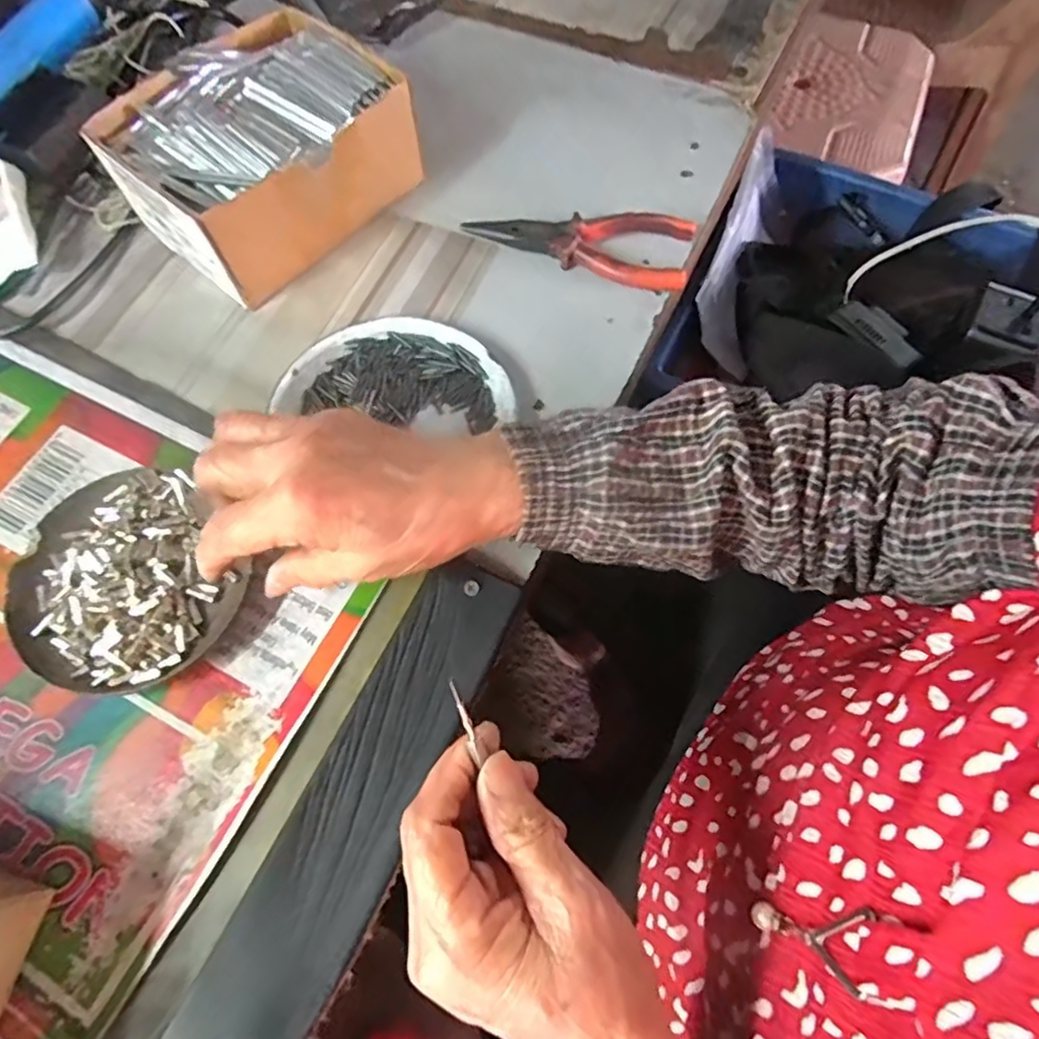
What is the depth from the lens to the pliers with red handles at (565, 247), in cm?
41.4
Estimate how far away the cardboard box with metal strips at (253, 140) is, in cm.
41.1
